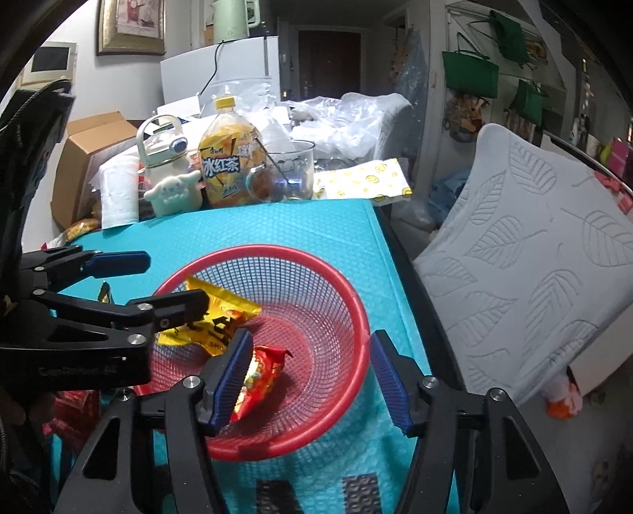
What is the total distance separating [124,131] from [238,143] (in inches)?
16.56

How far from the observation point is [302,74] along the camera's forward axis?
2737mm

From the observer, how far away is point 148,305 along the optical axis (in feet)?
0.317

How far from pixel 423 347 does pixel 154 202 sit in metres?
0.429

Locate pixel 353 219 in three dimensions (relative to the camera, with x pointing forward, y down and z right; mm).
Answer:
(328, -71, 59)

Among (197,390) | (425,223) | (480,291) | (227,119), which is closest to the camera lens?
(197,390)

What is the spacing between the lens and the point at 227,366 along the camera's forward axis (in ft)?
0.259

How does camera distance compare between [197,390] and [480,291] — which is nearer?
[197,390]

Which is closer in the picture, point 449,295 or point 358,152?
point 449,295

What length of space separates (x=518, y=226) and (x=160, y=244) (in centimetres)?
58.9

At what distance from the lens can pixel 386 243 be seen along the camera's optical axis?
0.970 ft

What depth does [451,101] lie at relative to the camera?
1.250 m

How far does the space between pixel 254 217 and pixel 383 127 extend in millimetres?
329

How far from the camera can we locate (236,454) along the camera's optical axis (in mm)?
97

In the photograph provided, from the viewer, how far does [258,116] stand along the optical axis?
381mm

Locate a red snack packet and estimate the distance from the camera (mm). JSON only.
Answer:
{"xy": [264, 367], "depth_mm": 146}

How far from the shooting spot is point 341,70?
2.675m

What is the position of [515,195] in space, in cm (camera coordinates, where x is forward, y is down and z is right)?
(31.5, -13.7, 37.5)
